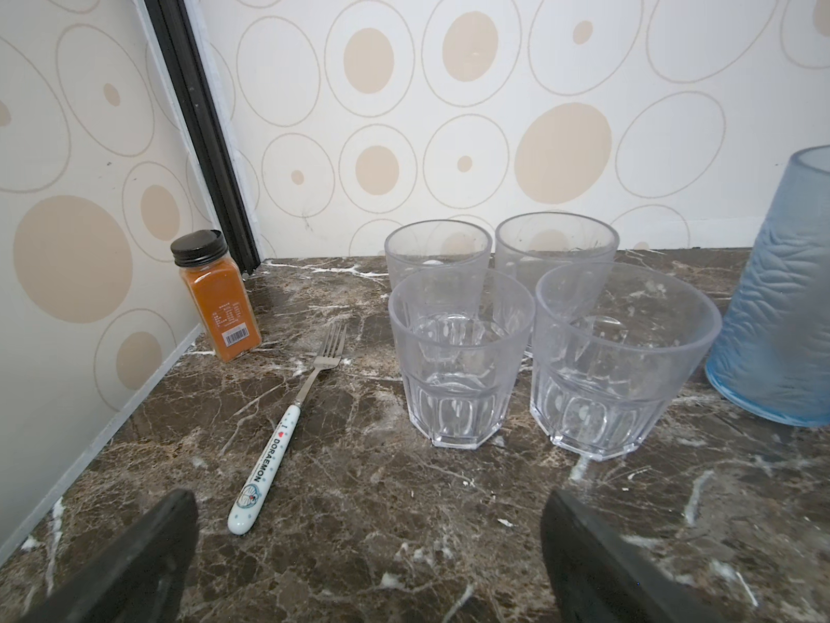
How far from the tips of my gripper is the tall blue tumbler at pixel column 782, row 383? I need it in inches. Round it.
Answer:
That's about 11 inches.
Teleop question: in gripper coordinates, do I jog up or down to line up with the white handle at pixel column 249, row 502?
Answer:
Go down.
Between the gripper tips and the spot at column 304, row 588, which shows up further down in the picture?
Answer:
The spot at column 304, row 588 is further down in the picture.
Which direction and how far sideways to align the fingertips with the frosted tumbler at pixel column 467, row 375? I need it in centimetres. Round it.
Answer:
Just about 6 centimetres to the right.
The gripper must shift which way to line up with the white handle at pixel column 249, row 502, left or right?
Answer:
I'm going with left.
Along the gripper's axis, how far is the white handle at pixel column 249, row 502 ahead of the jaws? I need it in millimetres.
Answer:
About 77 millimetres along the axis.
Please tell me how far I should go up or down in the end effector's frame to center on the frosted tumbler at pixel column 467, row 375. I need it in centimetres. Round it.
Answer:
Move 3 centimetres down.
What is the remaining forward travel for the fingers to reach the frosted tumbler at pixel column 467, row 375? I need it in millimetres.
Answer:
It's 96 millimetres.
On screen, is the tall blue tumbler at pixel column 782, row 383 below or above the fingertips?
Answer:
In the photo, the tall blue tumbler at pixel column 782, row 383 is above the fingertips.
